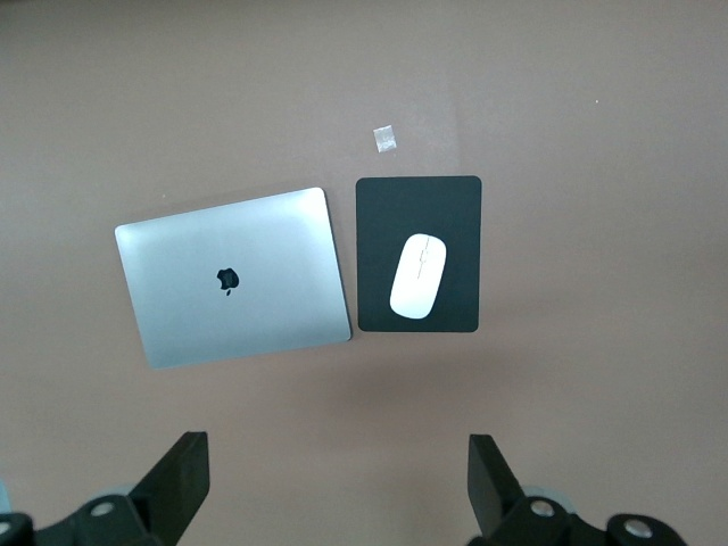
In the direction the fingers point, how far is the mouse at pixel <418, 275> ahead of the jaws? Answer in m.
approx. 0.427 m
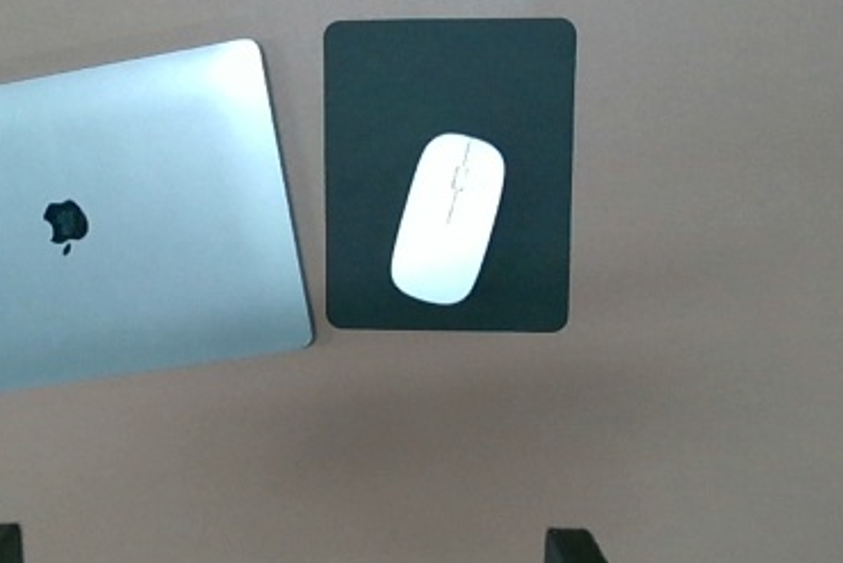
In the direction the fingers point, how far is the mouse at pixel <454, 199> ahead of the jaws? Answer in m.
approx. 0.424 m
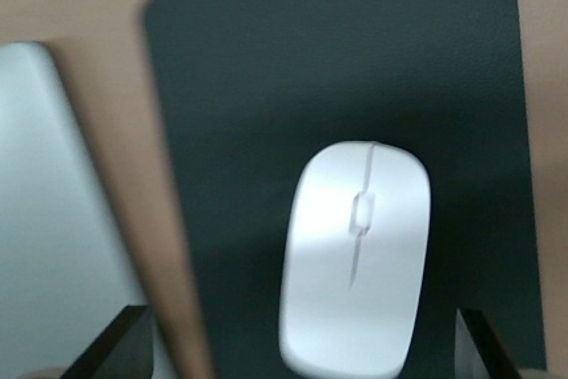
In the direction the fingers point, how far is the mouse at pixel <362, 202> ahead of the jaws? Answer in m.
approx. 0.062 m
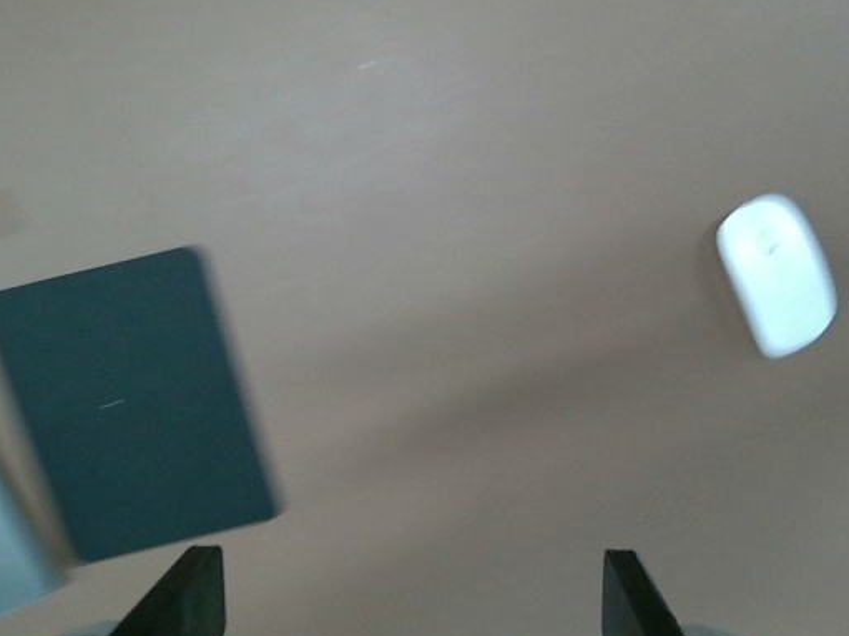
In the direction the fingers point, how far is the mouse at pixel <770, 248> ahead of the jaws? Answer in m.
approx. 0.291 m
